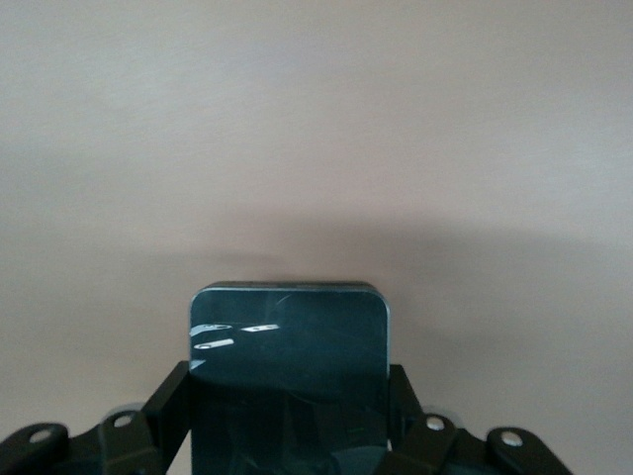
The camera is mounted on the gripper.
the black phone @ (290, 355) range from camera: 13.7 cm
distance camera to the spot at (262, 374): 13.8 cm
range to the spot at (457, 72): 19.1 cm
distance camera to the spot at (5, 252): 20.3 cm
